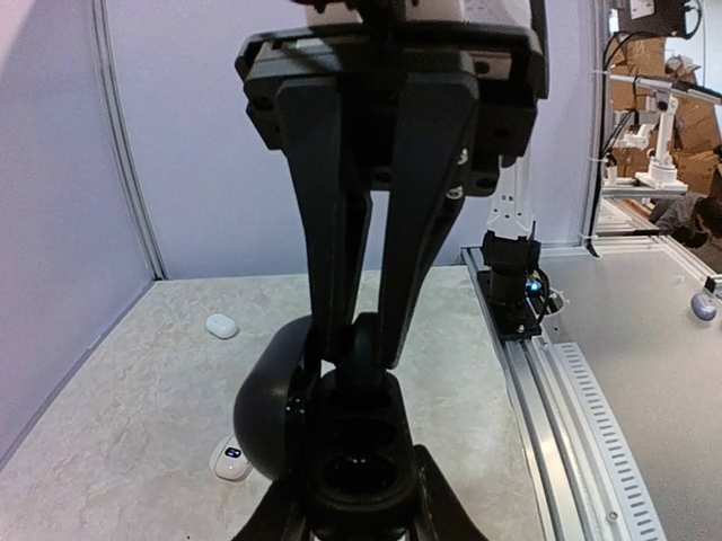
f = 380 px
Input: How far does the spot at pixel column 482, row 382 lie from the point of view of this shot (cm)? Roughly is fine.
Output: It's roughly 47 cm from the lens.
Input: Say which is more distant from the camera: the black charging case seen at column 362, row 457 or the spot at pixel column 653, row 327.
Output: The farther one is the spot at pixel column 653, row 327.
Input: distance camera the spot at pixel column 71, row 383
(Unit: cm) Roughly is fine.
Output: Roughly 52 cm from the viewpoint.
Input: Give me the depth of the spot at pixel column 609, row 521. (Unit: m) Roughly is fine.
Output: Maybe 0.26 m.
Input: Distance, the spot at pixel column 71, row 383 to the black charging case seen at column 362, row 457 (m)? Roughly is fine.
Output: Just about 0.68 m.
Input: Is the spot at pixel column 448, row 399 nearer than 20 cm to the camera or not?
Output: no
